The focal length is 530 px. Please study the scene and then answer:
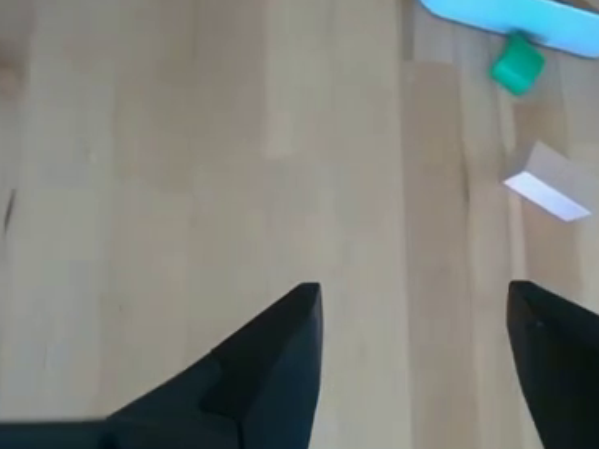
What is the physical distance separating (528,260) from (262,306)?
0.197 metres

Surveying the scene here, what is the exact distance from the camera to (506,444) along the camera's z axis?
13.60 inches

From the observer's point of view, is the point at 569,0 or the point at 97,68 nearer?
the point at 97,68

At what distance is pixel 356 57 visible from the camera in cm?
37.2

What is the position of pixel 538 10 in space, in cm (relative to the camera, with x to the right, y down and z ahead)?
(17.2, -15.4, 35.3)

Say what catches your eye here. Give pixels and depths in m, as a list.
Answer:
- green block [517, 67]: 0.375 m
- pale block [548, 194]: 0.358 m

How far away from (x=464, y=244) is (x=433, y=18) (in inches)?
6.89

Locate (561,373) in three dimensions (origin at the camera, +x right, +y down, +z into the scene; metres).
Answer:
(0.040, 0.023, 0.076)

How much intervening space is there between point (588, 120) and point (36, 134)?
0.397m

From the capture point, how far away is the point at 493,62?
1.266 feet

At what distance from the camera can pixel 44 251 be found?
0.321 metres

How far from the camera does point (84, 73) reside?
0.340 meters

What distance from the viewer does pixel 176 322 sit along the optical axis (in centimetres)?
32.5

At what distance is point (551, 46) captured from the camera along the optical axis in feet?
1.304

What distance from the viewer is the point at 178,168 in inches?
13.38

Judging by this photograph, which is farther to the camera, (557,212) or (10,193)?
(557,212)

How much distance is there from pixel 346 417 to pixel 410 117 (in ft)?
0.691
